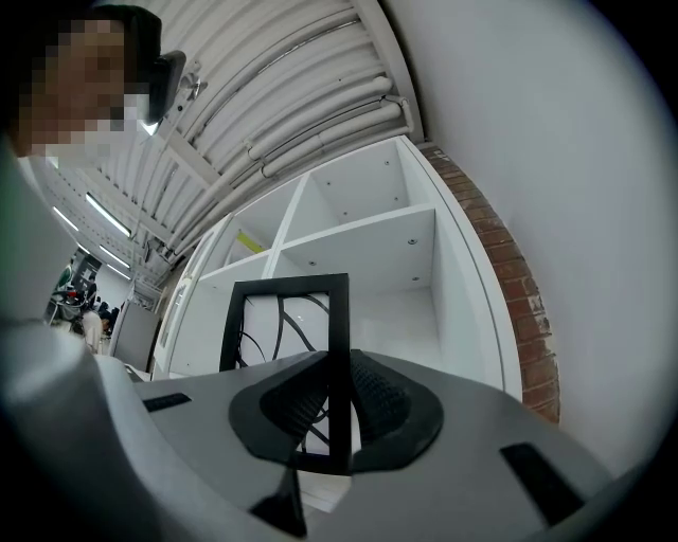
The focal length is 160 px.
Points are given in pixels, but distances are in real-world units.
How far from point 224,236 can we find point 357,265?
577 millimetres

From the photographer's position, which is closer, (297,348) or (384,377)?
(384,377)

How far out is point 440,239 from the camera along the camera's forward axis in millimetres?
193

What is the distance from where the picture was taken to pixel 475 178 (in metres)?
0.544

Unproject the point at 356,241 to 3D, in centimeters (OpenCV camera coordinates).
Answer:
(2.6, -4.8, 24.7)

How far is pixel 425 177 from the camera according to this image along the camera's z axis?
0.218m

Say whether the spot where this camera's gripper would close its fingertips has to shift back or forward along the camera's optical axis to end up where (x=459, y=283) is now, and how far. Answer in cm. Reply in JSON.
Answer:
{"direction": "forward", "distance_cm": 3.9}

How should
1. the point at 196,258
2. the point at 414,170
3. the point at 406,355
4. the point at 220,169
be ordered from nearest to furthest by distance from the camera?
the point at 414,170, the point at 406,355, the point at 196,258, the point at 220,169

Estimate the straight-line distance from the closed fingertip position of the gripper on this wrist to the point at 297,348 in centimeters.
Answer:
3.3

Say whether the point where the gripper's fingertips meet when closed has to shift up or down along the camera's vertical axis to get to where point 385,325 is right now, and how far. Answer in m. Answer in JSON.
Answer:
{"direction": "down", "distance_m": 0.075}

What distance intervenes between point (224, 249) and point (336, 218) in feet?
1.492

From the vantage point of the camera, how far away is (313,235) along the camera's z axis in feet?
0.842

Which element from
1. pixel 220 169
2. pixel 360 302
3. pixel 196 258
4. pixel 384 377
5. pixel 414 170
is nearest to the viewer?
pixel 384 377

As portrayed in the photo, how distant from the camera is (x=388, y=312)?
0.379 metres

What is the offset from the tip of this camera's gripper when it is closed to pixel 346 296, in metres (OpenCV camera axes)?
(0.013, -0.033, 0.020)

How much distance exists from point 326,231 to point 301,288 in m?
0.138

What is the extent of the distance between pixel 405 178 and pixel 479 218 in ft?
1.151

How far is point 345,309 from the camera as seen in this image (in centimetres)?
12.4

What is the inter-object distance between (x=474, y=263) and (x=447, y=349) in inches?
6.76

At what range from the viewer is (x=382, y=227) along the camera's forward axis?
8.57 inches

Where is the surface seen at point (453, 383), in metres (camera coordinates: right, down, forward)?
(0.050, 0.049, 0.053)

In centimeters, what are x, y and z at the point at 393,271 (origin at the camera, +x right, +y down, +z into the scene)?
(10.8, -0.2, 31.2)

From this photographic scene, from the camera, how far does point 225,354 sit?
4.73 inches

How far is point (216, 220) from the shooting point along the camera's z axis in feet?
4.872

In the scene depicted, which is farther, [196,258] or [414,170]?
[196,258]

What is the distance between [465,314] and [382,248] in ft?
0.513

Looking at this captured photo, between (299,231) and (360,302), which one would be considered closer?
(299,231)
